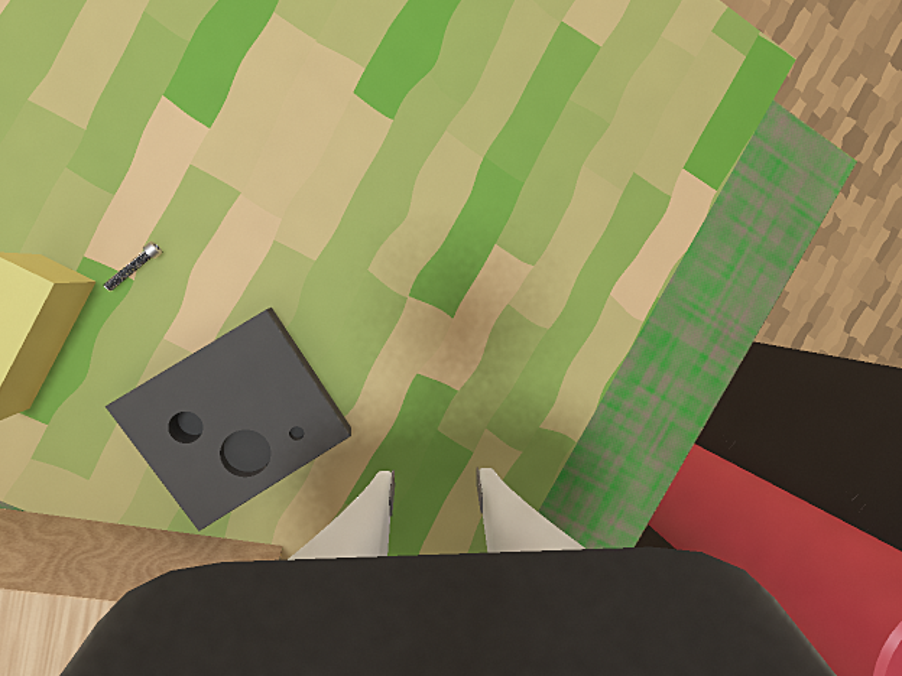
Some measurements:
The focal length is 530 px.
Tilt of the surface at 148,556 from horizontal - 90°
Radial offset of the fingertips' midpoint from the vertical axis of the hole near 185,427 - 0.090 m
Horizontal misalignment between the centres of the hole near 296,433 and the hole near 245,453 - 0.022 m
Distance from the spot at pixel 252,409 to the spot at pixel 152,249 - 0.074 m
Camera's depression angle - 78°
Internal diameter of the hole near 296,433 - 0.006 m
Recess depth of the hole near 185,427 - 0.011 m
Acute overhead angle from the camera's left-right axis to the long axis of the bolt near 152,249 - 40°
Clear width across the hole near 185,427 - 0.013 m
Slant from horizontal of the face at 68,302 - 90°
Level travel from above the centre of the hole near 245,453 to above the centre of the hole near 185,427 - 0.025 m
